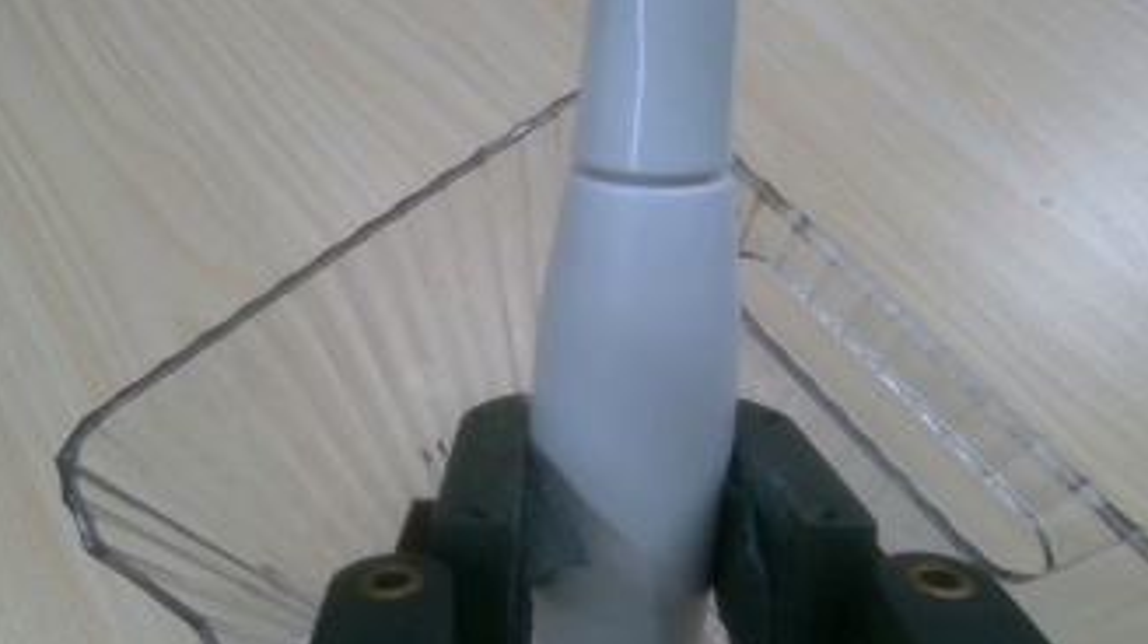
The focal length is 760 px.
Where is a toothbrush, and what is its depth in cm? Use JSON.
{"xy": [638, 316], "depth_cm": 8.0}
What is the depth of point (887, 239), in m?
0.237
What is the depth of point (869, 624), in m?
0.070
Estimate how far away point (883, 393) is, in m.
0.214
